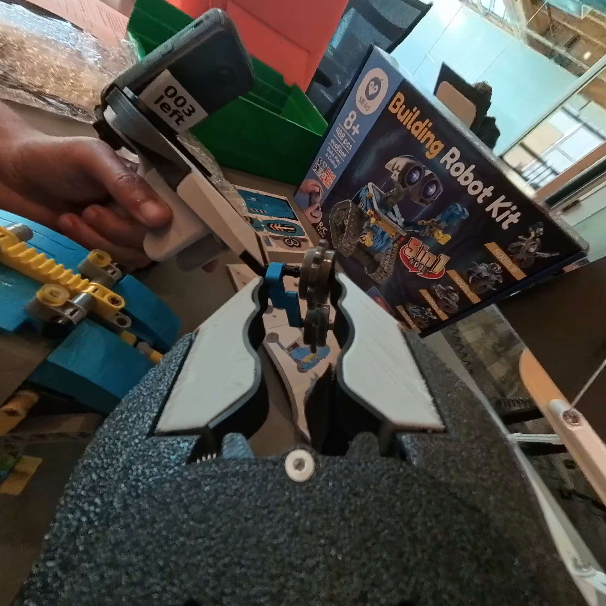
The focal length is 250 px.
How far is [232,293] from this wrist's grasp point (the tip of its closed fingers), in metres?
0.143

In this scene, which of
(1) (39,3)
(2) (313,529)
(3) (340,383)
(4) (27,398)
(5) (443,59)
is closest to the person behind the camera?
(2) (313,529)

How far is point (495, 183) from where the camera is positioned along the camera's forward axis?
0.828 ft

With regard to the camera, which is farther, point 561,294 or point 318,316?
point 561,294

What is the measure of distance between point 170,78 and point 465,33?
16.171ft

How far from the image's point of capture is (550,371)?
0.830 feet

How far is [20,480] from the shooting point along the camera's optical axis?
11.9 cm

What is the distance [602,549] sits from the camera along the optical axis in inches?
59.15

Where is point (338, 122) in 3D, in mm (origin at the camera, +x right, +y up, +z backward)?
(51, 255, -359)

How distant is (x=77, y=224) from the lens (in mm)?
172

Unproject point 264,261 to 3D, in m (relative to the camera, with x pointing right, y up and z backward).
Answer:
(-0.022, 0.025, -0.150)

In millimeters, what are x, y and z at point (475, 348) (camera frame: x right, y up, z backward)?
(1503, -400, -2216)

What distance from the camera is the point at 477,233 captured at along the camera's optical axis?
273 mm

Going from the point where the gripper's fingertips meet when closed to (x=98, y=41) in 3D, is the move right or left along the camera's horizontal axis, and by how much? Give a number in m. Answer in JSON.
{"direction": "left", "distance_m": 0.242}

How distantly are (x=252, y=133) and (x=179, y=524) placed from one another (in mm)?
430

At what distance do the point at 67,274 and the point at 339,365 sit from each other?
0.114m

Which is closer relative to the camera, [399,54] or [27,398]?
[27,398]

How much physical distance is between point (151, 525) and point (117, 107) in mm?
194

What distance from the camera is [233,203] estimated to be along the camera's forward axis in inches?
11.67

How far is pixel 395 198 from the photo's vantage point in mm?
328

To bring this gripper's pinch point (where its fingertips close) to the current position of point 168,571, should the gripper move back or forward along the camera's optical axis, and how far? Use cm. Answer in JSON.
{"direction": "back", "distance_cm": 11.3}

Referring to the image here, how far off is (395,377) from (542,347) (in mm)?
288

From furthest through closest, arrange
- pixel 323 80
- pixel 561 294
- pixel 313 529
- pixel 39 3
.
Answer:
1. pixel 323 80
2. pixel 39 3
3. pixel 561 294
4. pixel 313 529

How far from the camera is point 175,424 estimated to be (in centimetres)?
6.3

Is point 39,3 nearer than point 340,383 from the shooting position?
No

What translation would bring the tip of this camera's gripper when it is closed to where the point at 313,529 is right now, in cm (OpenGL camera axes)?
(0.3, -5.4, 10.9)

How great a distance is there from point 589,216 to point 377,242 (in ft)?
11.856
